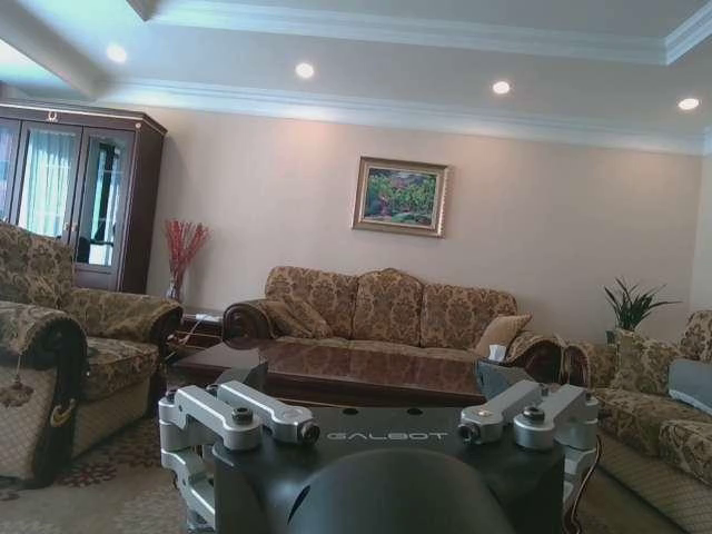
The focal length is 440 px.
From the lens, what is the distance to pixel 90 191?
11.579 feet

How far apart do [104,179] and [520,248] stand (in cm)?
352.5

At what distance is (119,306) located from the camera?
2.394m

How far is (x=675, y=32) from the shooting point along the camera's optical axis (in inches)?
103.60

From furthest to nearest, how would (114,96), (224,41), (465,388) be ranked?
(114,96), (224,41), (465,388)

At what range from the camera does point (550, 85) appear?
3.226m

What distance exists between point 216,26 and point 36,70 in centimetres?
169.4

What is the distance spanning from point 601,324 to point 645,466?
194.0cm

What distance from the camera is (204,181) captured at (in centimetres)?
386.0

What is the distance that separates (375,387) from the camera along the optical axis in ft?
5.426

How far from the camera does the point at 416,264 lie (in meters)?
3.769

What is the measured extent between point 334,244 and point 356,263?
25.5cm

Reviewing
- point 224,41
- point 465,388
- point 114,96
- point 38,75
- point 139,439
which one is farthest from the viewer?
point 114,96

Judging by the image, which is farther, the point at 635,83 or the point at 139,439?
the point at 635,83

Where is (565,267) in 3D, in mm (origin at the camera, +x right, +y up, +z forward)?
(1838, 14, 3703)

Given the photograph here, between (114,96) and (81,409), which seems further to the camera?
(114,96)

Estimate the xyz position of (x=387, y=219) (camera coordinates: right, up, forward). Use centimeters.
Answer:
(32.1, 43.0, 378.9)

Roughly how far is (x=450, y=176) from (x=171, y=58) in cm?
246.2

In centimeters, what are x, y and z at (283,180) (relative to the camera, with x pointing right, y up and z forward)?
(-59.4, 77.9, 383.5)

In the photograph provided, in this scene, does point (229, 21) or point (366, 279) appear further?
point (366, 279)

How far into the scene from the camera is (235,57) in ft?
10.889

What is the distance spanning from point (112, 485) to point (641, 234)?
411.8 cm

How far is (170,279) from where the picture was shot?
150.74 inches
